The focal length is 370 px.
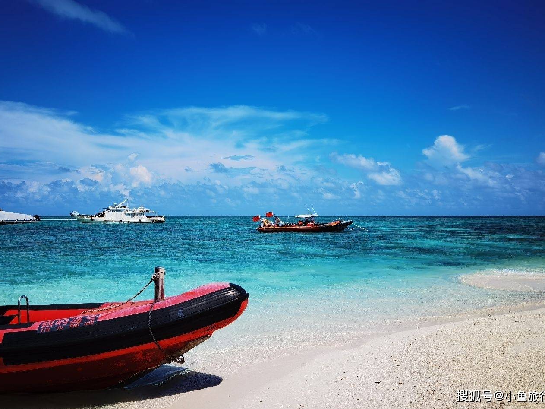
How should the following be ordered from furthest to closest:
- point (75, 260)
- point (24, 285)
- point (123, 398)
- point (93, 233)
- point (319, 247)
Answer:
point (93, 233)
point (319, 247)
point (75, 260)
point (24, 285)
point (123, 398)

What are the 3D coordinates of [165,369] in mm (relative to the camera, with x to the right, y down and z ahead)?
(-1747, 2700, 6001)

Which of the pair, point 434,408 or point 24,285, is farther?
point 24,285

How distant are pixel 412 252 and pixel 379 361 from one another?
2210 cm

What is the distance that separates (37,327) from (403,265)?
1752 centimetres

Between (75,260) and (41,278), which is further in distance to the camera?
(75,260)

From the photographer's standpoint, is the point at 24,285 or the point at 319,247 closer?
the point at 24,285

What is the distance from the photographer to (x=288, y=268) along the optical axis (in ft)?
61.0

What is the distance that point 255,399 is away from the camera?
4.84 metres

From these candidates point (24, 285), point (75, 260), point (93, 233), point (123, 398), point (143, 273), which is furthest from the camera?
point (93, 233)

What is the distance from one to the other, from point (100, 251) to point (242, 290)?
2467cm

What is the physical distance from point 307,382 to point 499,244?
33.5m

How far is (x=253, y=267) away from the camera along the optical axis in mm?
18962

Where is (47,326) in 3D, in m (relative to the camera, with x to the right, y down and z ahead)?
(-2.86, 1.55, 4.65)

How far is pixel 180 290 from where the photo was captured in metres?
13.5

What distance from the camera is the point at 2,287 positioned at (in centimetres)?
1368

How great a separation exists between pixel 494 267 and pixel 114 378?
18.6 m

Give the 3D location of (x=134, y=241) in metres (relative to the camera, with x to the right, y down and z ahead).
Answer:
(-13.57, 3.64, 36.09)

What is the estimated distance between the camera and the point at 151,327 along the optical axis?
4656 millimetres

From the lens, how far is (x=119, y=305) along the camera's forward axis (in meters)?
5.60

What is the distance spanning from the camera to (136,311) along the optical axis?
479 centimetres

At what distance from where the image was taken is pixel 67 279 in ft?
50.8

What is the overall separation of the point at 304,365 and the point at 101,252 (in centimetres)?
2369
